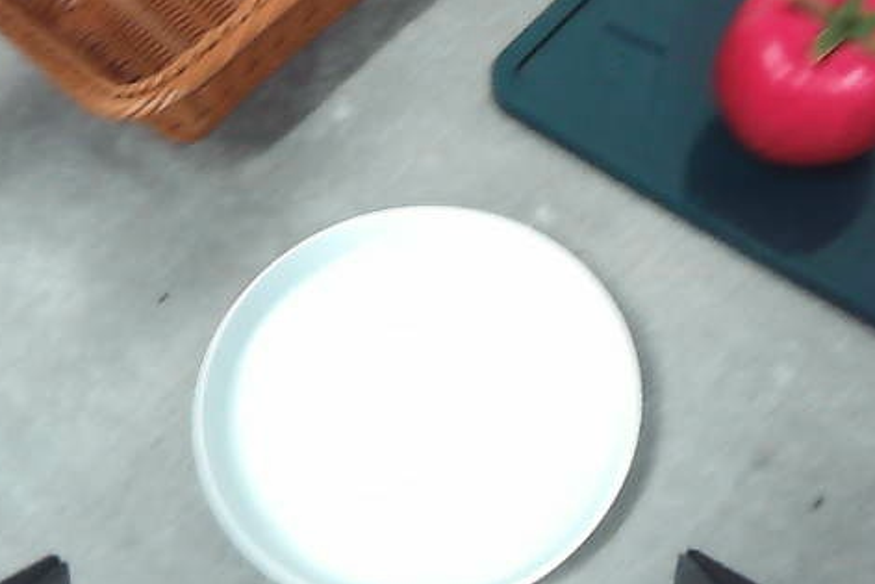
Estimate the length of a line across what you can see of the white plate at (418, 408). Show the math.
Actual size ≈ 18.5 cm
Edge pixels: (195, 413), (640, 413)
Size in the image = 640 - 195 = 445 px
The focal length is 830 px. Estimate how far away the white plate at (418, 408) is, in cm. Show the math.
Depth = focal length · actual size / size in the image = 830 · 18.5 / 445 = 34.5 cm
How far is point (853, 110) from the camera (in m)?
0.325
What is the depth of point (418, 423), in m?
0.356
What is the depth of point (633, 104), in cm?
40.4
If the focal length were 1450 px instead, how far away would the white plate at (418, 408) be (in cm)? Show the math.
Depth = focal length · actual size / size in the image = 1450 · 18.5 / 445 = 60.3 cm
